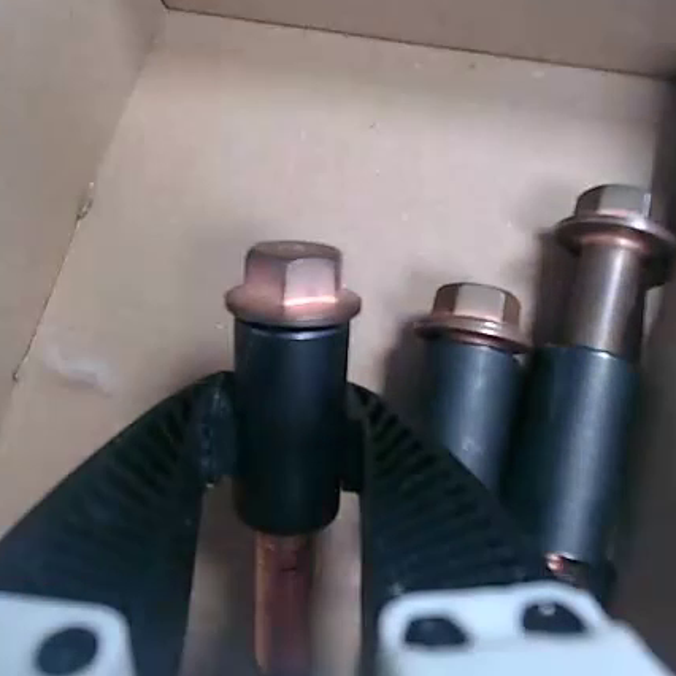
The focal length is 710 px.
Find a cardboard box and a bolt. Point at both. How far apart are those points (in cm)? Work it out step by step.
Cardboard box: at (108, 134), depth ~ 16.7 cm
Bolt: at (475, 313), depth ~ 12.4 cm
Gap in the image plane ~ 8.6 cm
Depth gap = 16.7 - 12.4 = 4.3 cm
Distance = sqrt(gap in the image plane**2 + depth gap**2) = sqrt(8.6**2 + 4.3**2) = 9.6 cm
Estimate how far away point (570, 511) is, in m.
0.115
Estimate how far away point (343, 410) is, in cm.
12.2
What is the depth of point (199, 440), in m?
0.114
